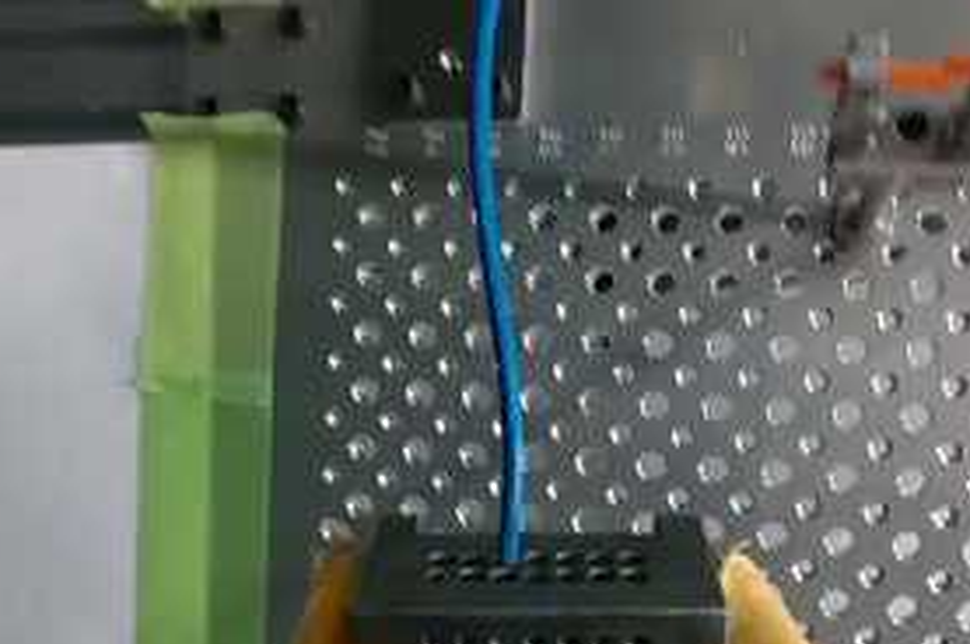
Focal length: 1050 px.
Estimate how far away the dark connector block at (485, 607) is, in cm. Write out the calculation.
Real span ≈ 4.1 cm
Edge pixels: (351, 607), (723, 607)
Span in the image = 723 − 351 = 372 px
Depth = focal length × real span ÷ span in the image = 1050 × 4.1 ÷ 372 = 11.6 cm
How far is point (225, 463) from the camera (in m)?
0.376
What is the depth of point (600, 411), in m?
0.347
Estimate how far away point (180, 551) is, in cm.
38.1
